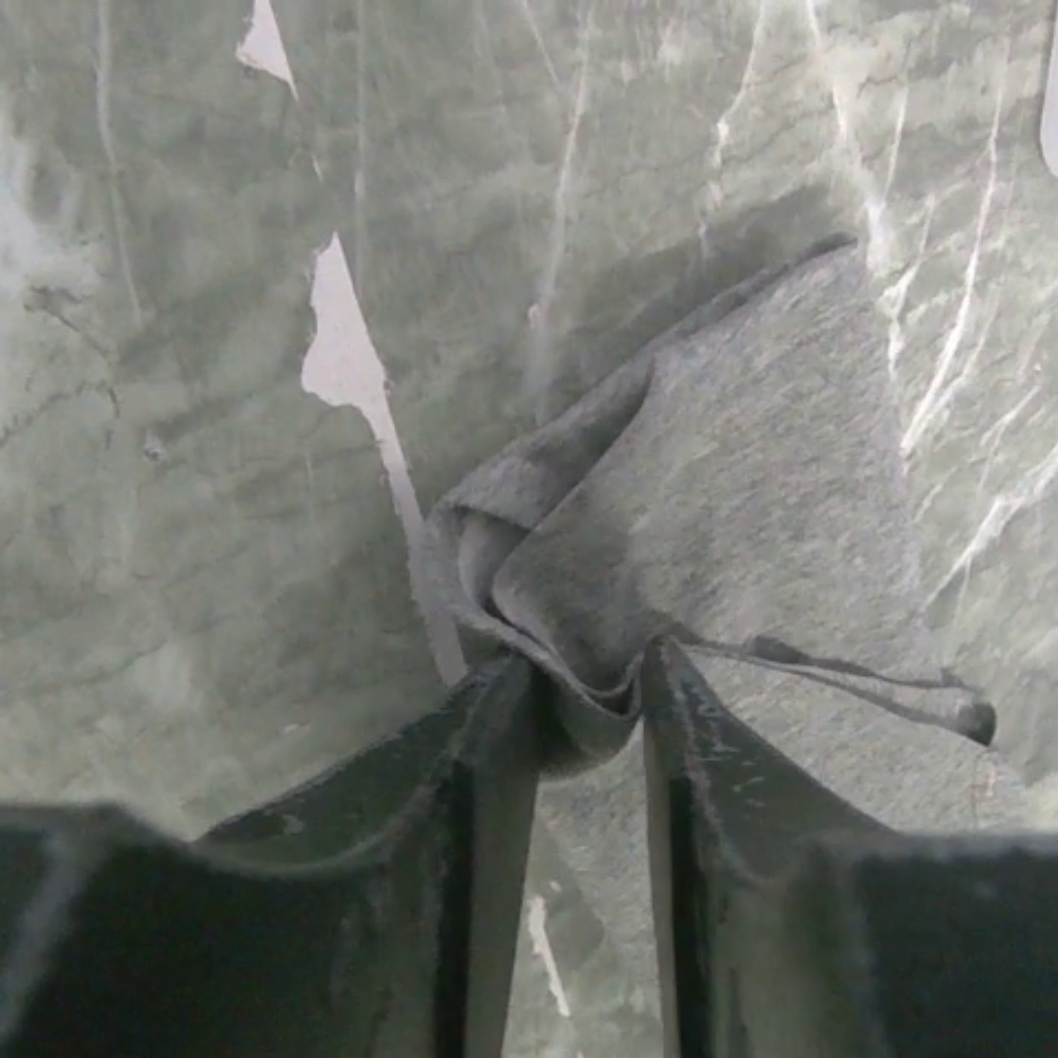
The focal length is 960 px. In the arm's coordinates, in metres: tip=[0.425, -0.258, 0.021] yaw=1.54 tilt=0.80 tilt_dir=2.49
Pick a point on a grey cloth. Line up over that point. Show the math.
Grey cloth: at (695, 516)
Going straight down, the gripper lands at: (576, 639)
Gap right in the image ~ 0.021 m
Gap up in the image ~ 0.019 m
Image right, in the arm's axes = (cos(yaw), sin(yaw)) = (cos(1.54), sin(1.54)) = (0.031, 1.000)
Image up, in the arm's axes = (-sin(yaw), cos(yaw)) = (-1.000, 0.031)
Move = gap right * image right + gap up * image up = 0.021 * (0.031, 1.000) + 0.019 * (-1.000, 0.031) = (-0.018, 0.022) m
New position = tip + move = (0.425, -0.258) + (-0.018, 0.022) = (0.407, -0.236) m
Distance to move = sqrt((-0.018)**2 + 0.022**2) = 0.028 m
Lined up before moving (within 0.02 m)? 0.028 >= 0.02, so no
